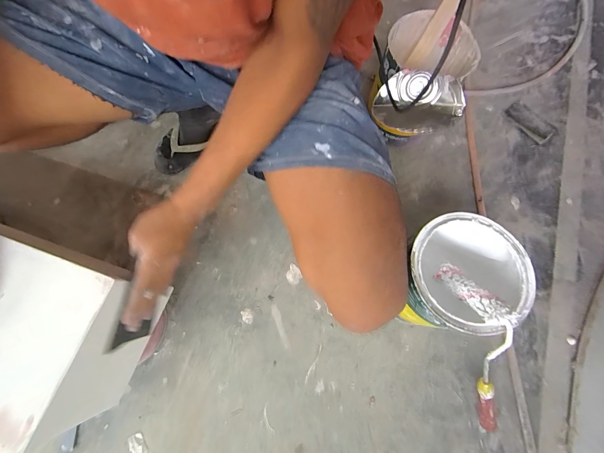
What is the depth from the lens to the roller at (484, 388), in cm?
40.6
